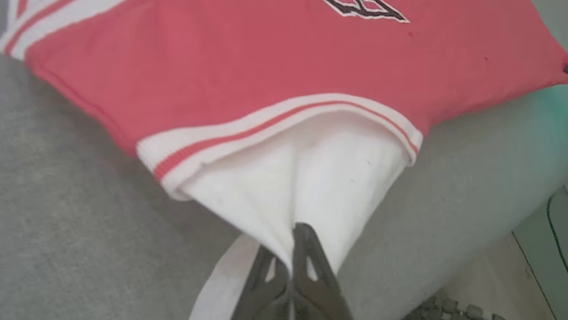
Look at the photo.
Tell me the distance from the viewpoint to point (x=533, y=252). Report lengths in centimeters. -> That's 80 centimeters.
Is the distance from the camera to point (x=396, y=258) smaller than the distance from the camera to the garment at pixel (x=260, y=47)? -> no
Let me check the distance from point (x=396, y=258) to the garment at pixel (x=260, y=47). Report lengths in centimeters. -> About 15 centimeters, straight-line.
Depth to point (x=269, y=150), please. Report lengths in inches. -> I'd estimate 5 inches.
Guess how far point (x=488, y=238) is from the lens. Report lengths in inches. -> Roughly 12 inches.
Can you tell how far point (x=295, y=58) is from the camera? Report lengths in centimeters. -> 18 centimeters.
